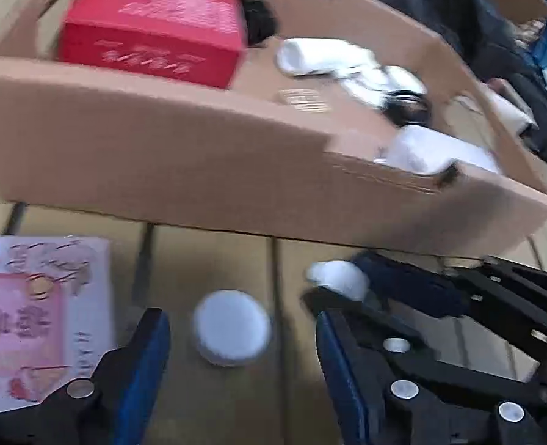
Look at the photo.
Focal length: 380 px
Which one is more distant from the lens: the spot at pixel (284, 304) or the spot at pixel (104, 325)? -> The spot at pixel (284, 304)
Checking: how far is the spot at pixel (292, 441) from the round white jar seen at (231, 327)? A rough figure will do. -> Around 5 centimetres
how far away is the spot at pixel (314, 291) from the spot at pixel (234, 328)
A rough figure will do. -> Around 4 centimetres
